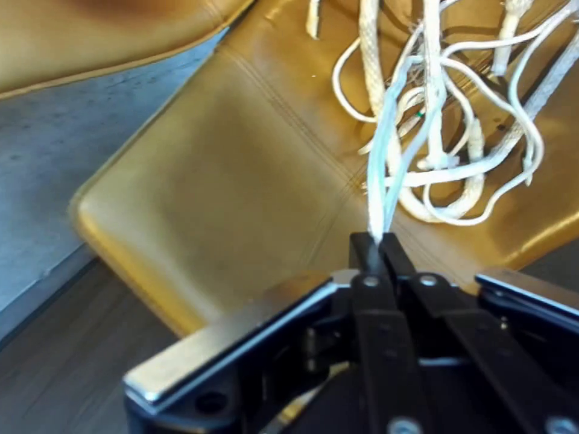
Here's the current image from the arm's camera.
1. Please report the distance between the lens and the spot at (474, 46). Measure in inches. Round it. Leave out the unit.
17
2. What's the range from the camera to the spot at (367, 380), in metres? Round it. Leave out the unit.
0.08
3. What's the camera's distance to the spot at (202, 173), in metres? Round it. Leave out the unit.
0.38
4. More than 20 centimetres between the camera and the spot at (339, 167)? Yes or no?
yes
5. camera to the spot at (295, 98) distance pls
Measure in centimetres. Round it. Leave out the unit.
48
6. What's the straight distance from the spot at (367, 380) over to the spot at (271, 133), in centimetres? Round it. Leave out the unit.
39
